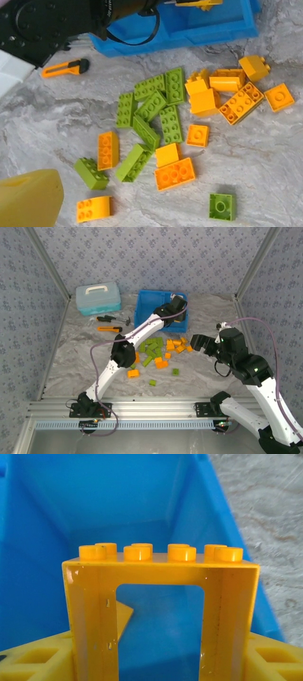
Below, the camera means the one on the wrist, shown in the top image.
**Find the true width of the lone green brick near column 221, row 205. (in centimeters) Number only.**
3.6

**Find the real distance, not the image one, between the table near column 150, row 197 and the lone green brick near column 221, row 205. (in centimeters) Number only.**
12.7

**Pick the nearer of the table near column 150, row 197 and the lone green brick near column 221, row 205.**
lone green brick

